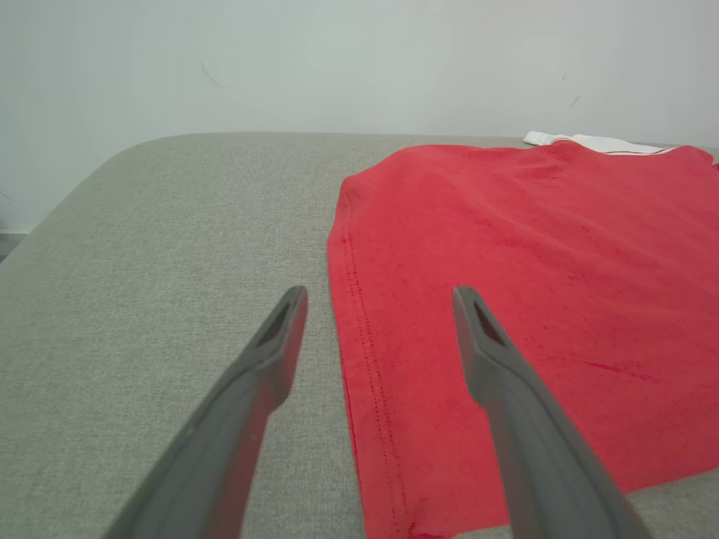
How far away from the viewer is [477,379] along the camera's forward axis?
80mm

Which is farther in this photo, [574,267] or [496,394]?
[574,267]

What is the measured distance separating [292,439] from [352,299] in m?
0.084

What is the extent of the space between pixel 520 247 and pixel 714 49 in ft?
1.974

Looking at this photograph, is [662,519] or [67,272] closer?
[662,519]

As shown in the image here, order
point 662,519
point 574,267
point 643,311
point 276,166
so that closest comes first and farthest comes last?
point 662,519 < point 643,311 < point 574,267 < point 276,166

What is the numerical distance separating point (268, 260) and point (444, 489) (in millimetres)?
169

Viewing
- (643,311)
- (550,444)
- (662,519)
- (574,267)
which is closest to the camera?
(550,444)

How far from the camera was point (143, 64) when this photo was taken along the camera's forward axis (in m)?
0.518

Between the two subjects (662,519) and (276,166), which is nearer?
(662,519)

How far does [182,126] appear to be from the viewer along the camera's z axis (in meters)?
0.583

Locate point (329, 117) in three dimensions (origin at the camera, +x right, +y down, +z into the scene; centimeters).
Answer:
(-4.9, -24.5, 57.7)

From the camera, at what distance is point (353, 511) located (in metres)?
0.158

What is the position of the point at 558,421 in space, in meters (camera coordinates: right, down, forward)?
(0.035, 0.027, 0.063)

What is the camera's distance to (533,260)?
0.786 ft

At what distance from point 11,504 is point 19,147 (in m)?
0.690

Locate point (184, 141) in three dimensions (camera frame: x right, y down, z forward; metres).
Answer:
(-0.204, -0.150, 0.420)

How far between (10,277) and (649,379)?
422 mm

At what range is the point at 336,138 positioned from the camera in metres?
0.408

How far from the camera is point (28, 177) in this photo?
642 mm

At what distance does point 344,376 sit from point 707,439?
0.186 metres

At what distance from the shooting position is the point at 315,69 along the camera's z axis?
20.76 inches

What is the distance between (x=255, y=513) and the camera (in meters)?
0.158
